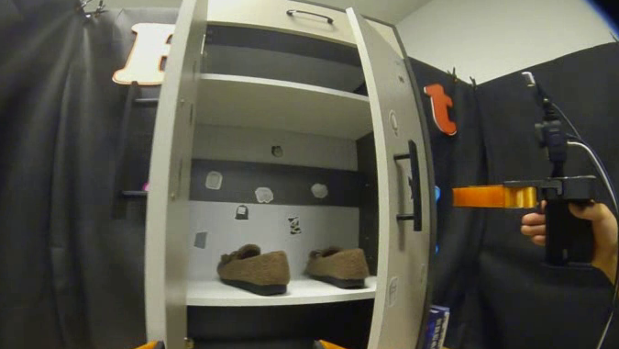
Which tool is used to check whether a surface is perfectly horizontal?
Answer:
A spirit level
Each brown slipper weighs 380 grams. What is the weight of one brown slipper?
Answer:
380 grams
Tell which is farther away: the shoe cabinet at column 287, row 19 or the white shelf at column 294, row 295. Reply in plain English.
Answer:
Of the shoe cabinet at column 287, row 19 and the white shelf at column 294, row 295, the more remote from the camera is the shoe cabinet.
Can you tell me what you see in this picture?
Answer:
A pair of brown slippers sits on a shelf in an open white cabinet surrounded by black curtains, while a hand at the right holds a device with an orange gripper.
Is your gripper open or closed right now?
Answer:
Open, with its fingers apart
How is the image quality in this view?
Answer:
The picture is a little soft, but the main objects are easy to make out.
